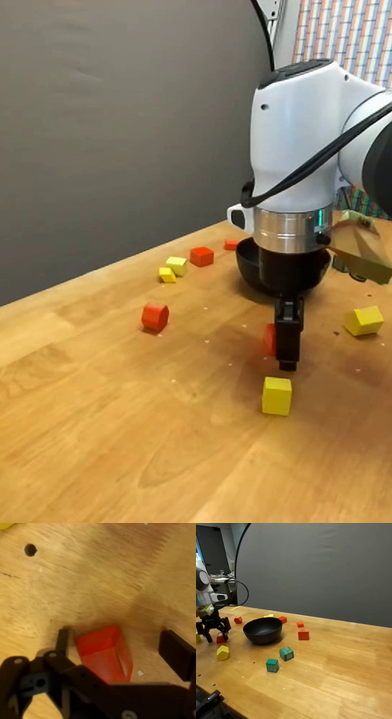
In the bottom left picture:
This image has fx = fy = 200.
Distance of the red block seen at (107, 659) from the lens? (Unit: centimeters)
around 13.4 cm
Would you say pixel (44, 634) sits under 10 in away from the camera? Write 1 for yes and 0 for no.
1
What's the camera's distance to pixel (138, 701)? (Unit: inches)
around 3.4 in
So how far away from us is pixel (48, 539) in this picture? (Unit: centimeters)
around 14.7 cm
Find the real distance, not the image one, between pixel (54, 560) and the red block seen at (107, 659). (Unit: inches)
around 3.3 in
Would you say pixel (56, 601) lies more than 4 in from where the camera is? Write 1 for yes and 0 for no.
1
